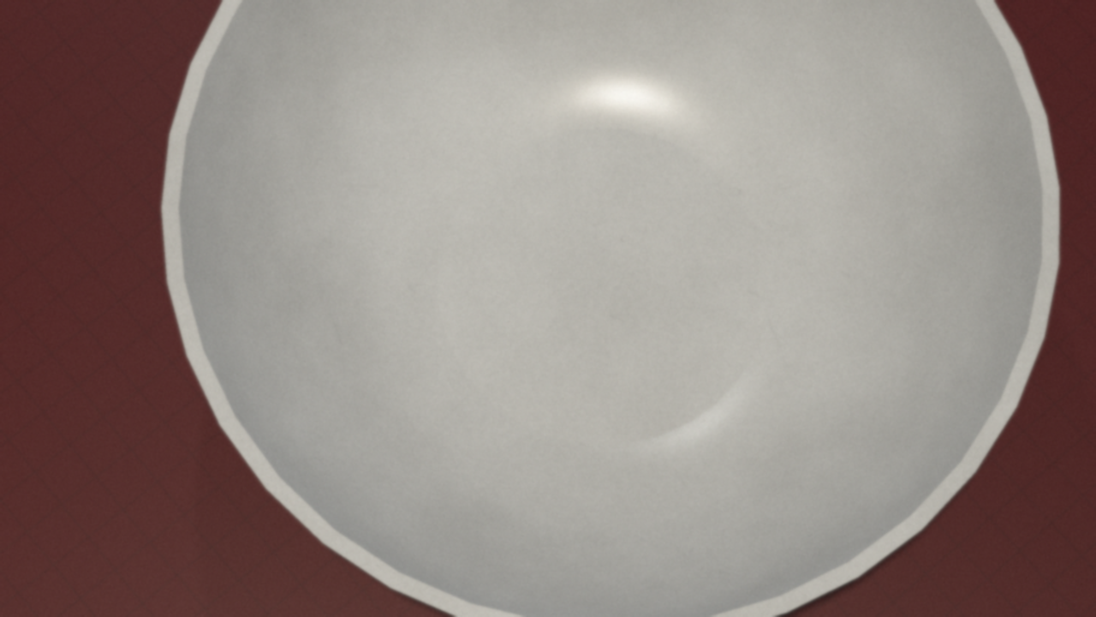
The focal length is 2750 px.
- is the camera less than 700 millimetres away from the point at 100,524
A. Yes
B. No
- A
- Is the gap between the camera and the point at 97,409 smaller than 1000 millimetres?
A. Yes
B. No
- A
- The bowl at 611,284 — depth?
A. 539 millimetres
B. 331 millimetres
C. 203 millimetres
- A
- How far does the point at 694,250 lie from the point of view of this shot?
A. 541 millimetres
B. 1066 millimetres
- A
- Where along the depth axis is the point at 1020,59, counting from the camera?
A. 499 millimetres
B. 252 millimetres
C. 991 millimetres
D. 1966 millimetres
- A
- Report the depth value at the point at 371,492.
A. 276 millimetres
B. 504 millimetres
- B
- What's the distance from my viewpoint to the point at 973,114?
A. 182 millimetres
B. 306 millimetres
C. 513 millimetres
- C
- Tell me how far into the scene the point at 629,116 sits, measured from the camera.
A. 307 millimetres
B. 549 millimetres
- B
